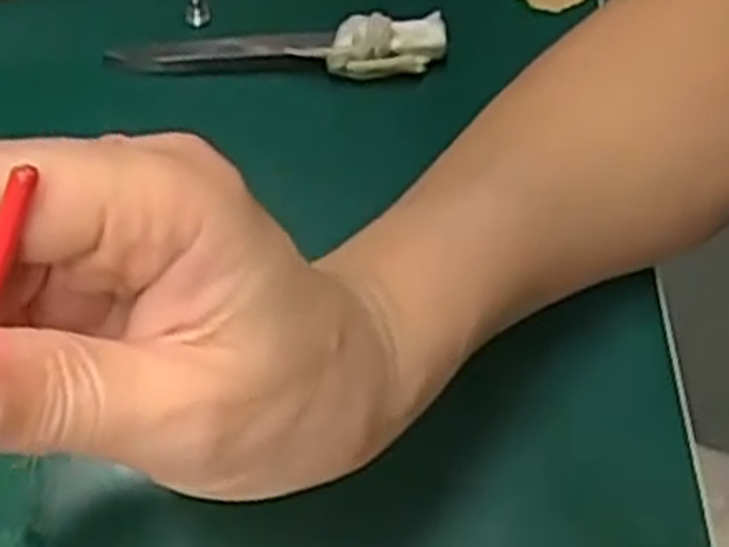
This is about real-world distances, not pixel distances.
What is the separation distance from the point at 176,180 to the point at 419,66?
0.184 m

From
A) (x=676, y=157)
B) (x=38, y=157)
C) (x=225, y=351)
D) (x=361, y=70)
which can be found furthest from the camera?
(x=361, y=70)

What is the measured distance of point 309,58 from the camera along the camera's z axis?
0.342 m

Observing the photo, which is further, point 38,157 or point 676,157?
point 676,157

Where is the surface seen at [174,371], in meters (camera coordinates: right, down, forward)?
(-0.032, 0.016, 0.180)

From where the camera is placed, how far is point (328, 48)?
339mm

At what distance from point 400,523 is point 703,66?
14.5cm

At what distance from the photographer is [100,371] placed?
172 millimetres

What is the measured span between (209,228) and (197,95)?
17.7cm

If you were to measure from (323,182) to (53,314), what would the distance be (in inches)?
7.02

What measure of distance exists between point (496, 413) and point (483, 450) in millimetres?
10

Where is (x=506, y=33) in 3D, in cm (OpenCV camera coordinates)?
(4.7, -8.0, 36.6)

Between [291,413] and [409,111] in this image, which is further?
[409,111]

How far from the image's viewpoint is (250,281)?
0.614ft

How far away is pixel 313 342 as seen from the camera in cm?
19.9

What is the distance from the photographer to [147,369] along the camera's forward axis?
6.99 inches

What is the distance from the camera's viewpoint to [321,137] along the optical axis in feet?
1.161

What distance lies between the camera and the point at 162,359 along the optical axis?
18.0cm

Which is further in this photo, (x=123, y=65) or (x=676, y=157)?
(x=123, y=65)

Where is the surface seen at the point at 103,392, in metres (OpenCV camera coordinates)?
(-0.041, 0.019, 0.171)

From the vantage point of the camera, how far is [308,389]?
0.197m

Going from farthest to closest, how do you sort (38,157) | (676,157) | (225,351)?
(676,157)
(225,351)
(38,157)
